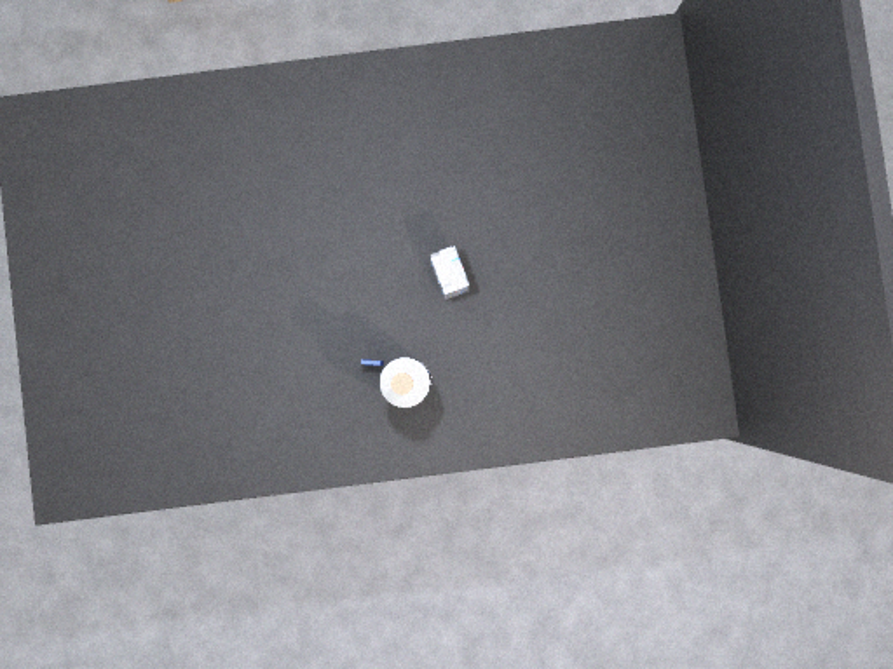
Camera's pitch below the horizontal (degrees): 88
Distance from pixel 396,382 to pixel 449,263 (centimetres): 22.6
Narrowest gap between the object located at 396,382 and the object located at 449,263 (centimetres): 10.7
